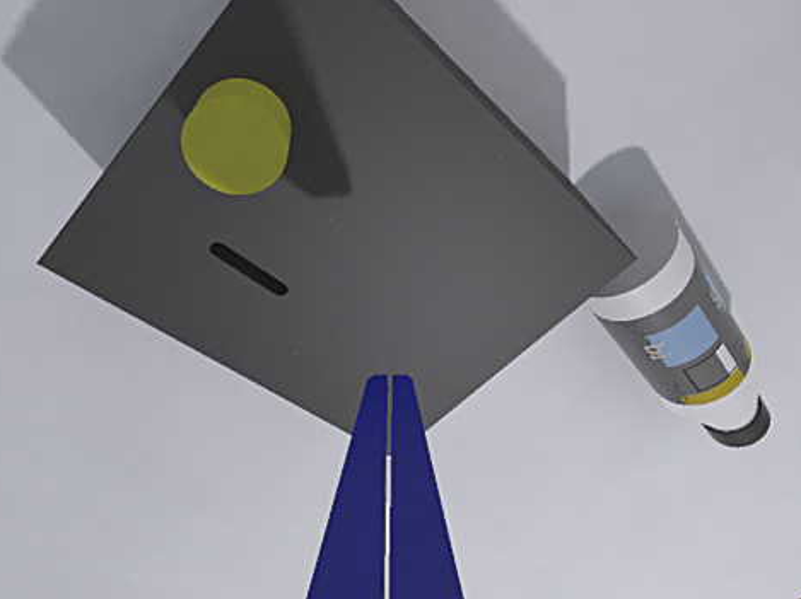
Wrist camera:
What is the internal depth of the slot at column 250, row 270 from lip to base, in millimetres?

9 mm

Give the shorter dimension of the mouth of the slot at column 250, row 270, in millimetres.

5 mm

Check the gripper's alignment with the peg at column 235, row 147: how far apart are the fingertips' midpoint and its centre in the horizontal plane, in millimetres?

58 mm

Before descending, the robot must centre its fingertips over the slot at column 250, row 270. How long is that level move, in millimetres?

37 mm

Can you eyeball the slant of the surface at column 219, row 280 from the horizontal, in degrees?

0 deg

